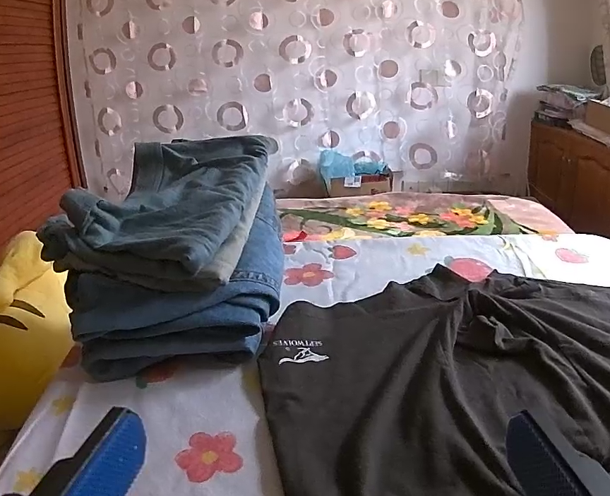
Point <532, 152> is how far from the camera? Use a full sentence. Seen from the camera, point <532, 152> lies at a depth of 2.10 meters.
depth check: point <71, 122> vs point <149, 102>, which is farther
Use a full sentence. Comparing how far point <71, 122> and point <149, 102> are from the camera, the farther is point <149, 102>.
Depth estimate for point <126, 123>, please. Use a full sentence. The picture puts point <126, 123> at a depth of 1.99 meters.
